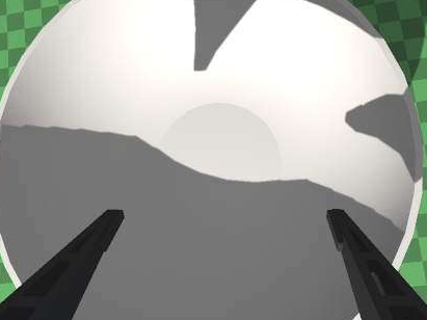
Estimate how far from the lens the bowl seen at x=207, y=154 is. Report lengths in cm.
19.6cm
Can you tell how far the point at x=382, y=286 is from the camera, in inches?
3.9in
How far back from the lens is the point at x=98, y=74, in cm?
18.9cm
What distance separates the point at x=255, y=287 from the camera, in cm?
16.9cm
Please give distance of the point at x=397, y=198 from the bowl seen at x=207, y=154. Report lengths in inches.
4.2in
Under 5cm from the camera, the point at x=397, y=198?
No
